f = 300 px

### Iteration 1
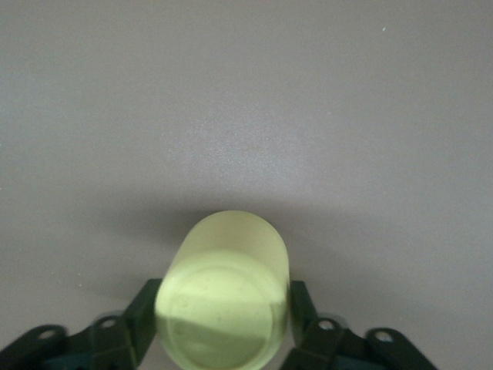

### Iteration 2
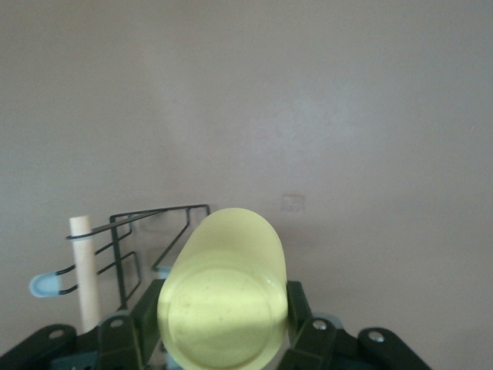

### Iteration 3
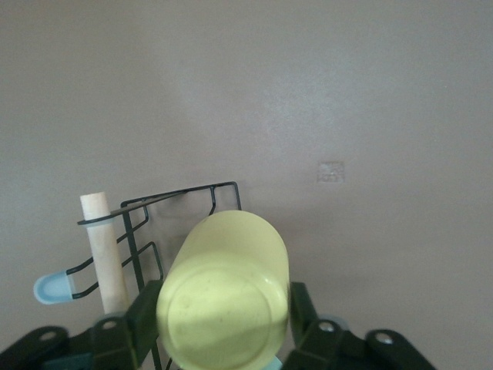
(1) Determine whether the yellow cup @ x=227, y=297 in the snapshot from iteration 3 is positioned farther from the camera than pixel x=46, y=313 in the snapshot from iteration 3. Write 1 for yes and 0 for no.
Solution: 0
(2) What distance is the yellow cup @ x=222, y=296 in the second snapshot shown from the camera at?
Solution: Approximately 12.5 centimetres.
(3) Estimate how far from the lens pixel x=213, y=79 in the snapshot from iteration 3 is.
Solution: Approximately 32.8 centimetres.
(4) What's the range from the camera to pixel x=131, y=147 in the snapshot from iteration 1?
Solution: Approximately 20.5 centimetres.
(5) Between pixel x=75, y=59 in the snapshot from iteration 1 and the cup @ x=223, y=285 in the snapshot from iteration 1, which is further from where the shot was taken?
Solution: Pixel x=75, y=59 in the snapshot from iteration 1.
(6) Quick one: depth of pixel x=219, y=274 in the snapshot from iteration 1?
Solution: Approximately 12.2 centimetres.
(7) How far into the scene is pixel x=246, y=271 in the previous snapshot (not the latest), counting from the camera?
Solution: Approximately 12.5 centimetres.
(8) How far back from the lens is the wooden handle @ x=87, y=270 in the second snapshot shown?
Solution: Approximately 22.7 centimetres.
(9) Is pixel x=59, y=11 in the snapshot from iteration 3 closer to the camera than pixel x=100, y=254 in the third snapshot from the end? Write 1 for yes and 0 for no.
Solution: 0
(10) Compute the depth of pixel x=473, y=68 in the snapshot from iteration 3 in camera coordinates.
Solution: Approximately 31.0 centimetres.
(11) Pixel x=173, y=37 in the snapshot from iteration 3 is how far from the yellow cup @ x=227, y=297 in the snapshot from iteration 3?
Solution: Approximately 30.2 centimetres.
